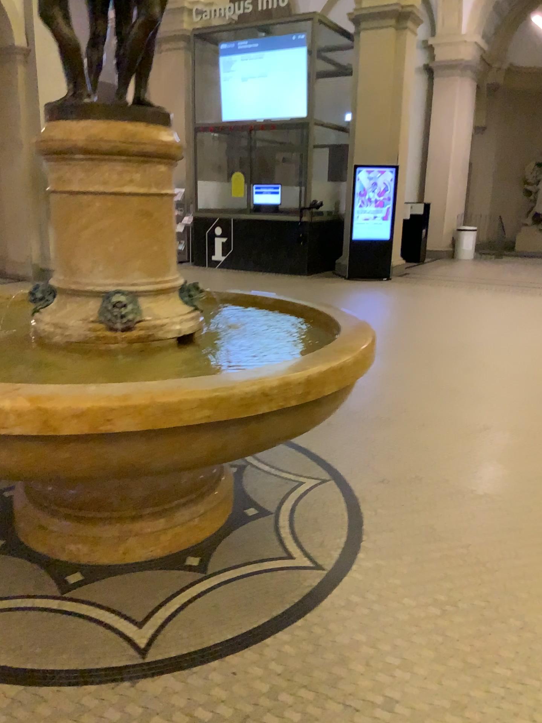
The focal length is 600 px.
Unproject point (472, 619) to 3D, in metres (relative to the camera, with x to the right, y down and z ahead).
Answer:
(0.62, 0.80, 1.87)

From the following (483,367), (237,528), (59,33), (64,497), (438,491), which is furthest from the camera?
(483,367)

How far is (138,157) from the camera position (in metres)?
1.99

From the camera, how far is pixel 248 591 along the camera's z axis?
1970 mm

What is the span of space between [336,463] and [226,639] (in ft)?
4.30

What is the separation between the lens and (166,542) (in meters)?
2.16

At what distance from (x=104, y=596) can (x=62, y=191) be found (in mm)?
1353

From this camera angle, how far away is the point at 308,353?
1809 mm

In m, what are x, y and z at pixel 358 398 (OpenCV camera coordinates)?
(0.57, 0.24, 3.86)

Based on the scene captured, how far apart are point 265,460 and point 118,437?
1519 mm

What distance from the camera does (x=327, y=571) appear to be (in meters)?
2.08

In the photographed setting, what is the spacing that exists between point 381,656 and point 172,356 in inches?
46.2

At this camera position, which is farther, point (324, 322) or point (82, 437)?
point (324, 322)

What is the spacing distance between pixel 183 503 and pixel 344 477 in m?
0.87

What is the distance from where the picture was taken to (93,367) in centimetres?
204

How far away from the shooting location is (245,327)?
2.44 metres

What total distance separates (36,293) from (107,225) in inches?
35.9

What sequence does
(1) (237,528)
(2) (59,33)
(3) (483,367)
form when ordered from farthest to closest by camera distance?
(3) (483,367) > (1) (237,528) > (2) (59,33)

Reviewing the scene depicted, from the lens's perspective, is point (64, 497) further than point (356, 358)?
Yes

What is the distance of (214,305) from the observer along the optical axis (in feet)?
8.34

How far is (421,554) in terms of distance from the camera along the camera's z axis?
2205 mm

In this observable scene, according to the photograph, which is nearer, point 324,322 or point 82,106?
point 82,106

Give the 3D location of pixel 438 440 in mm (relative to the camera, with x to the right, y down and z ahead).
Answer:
(900, 427, 3230)
